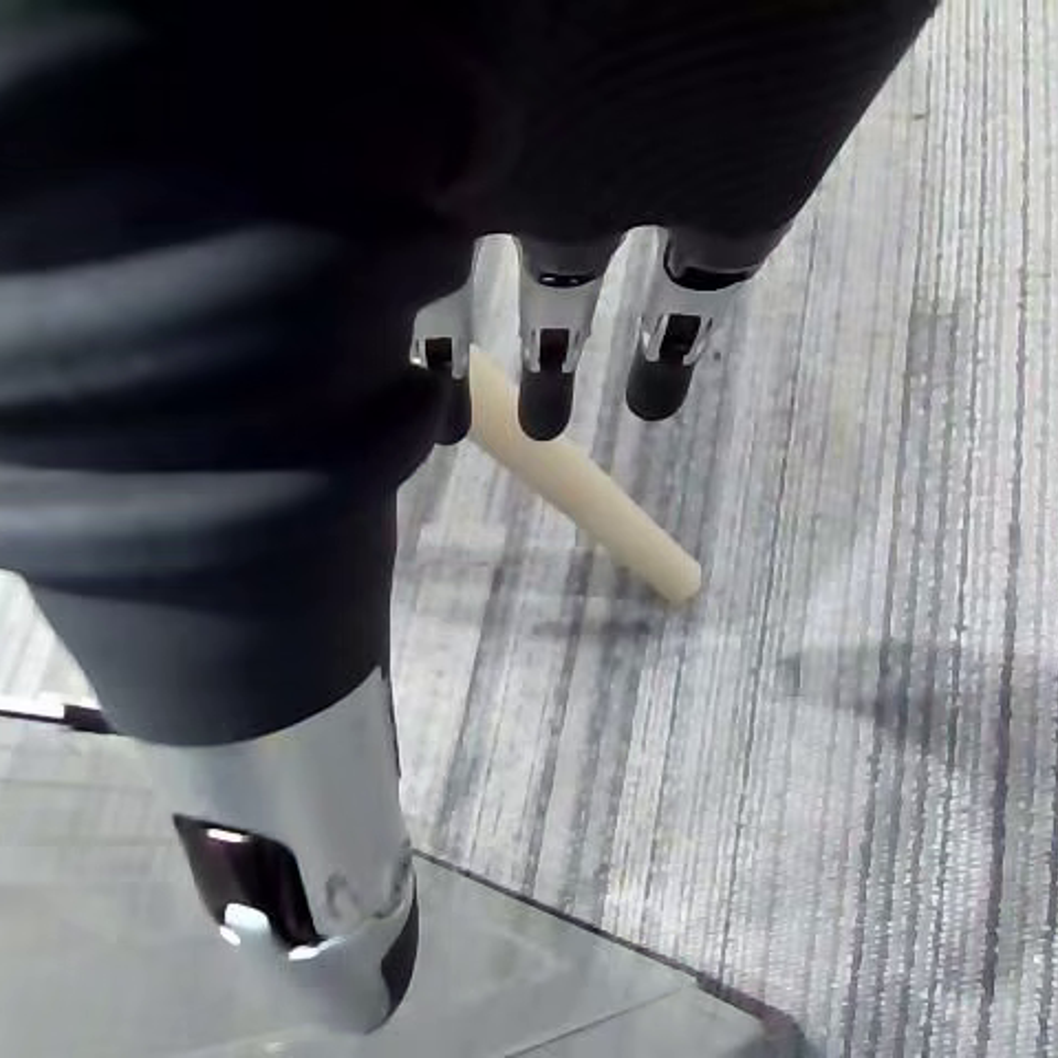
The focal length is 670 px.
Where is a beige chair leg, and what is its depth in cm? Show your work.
Pixel: (554, 468)
Edges: (552, 503), (592, 462)
Size in the image = √((592 − 552)² + (503 − 462)²) = 57 px
Real size ≈ 2.4 cm
Depth = focal length × real size ÷ size in the image = 670 × 2.4 ÷ 57 = 28.2 cm
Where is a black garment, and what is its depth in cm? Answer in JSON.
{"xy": [144, 236], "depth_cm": 4.0}
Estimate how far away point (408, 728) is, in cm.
41.3
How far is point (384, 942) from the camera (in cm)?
6.8
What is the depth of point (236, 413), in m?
0.045
